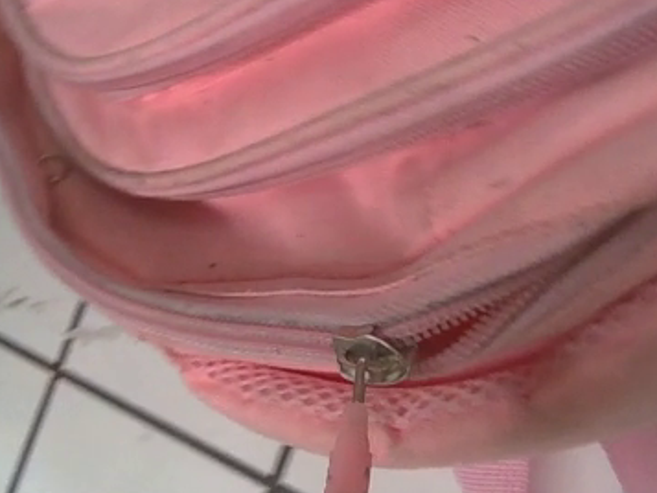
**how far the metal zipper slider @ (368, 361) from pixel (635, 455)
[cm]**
about 8.9 centimeters

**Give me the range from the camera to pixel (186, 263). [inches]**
about 6.0 inches

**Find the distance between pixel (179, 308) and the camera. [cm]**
about 14.6 centimeters

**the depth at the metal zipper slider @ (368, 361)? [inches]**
about 5.2 inches

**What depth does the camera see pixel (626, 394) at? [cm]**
about 12.5 centimeters

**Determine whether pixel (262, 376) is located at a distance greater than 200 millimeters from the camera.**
no

